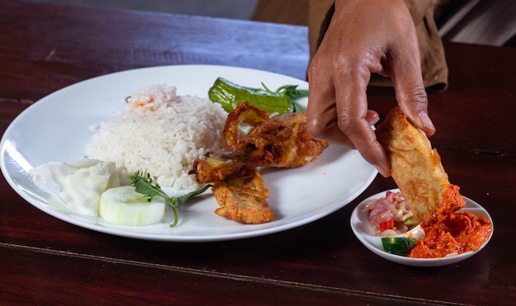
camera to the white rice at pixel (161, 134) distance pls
785mm
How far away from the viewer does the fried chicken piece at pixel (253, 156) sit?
748mm
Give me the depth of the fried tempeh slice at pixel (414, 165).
663mm
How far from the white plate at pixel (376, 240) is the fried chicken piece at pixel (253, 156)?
122mm
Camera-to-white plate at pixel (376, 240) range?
670mm
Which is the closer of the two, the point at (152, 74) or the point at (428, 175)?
the point at (428, 175)
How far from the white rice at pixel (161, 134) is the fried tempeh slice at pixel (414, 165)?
210mm
